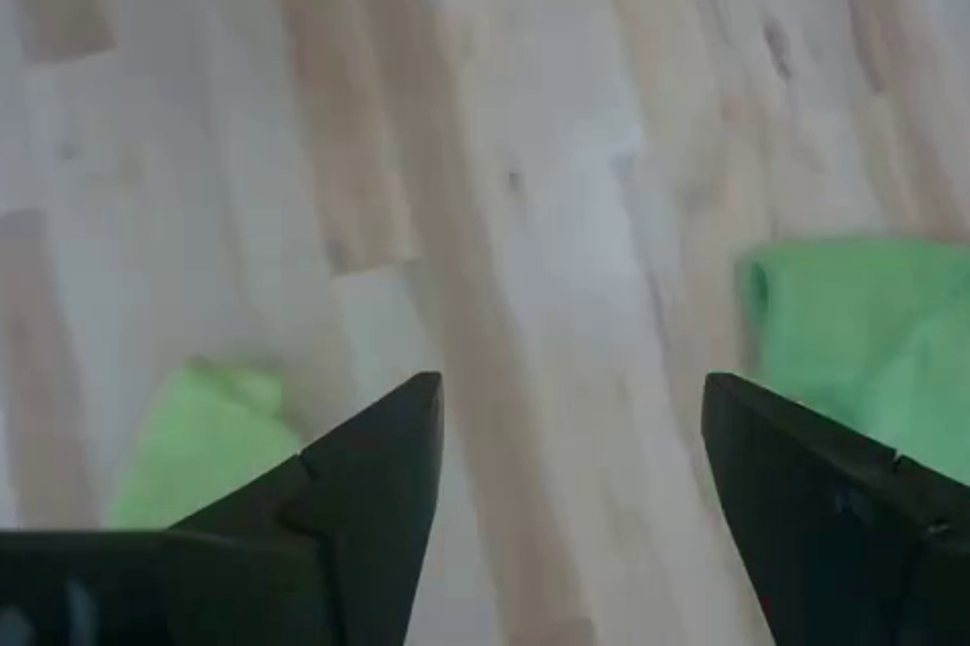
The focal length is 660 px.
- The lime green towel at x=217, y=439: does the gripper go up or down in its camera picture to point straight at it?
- Down.
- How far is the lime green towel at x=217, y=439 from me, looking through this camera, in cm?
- 30.0 cm.
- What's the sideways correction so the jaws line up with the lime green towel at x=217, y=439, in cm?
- Left 14.5 cm.
